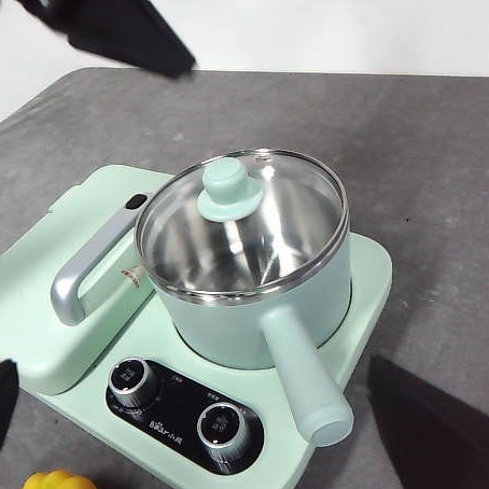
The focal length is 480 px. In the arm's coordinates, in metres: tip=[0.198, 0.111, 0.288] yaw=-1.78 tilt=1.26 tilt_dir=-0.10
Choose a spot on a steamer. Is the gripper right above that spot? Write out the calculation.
Steamer: at (243, 312)
Going straight down, the gripper lands: below the image
Error right in the image ≈ -0.008 m
Error up in the image ≈ 0.142 m
Image right, in the arm's axes = (cos(yaw), sin(yaw)) = (cos(-1.78), sin(-1.78)) = (-0.208, -0.978)
Image up, in the arm's axes = (-sin(yaw), cos(yaw)) = (0.978, -0.208)
Move = error right × image right + error up × image up = -0.008 × (-0.208, -0.978) + 0.142 × (0.978, -0.208) = (0.141, -0.022) m
Target = tip + move = (0.198, 0.111) + (0.141, -0.022) = (0.339, 0.089) m
Length of the move = √(0.141² + (-0.022)²) = 0.143 m
Lined up (within 0.02 m)? 0.143 ≥ 0.02, so no
